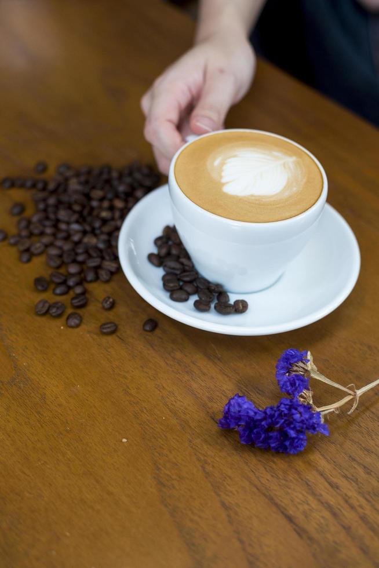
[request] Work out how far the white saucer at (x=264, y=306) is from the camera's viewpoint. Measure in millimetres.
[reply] It's roughly 527 millimetres from the lens.
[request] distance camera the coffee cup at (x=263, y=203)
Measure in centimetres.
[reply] Around 49.4 centimetres.
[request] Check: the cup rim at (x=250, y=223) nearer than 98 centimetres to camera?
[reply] yes
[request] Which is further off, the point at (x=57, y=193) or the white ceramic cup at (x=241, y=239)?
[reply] Probably the point at (x=57, y=193).
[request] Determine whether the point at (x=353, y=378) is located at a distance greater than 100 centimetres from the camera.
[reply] no
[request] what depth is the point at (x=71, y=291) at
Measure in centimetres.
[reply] Estimated at 54.5 centimetres.
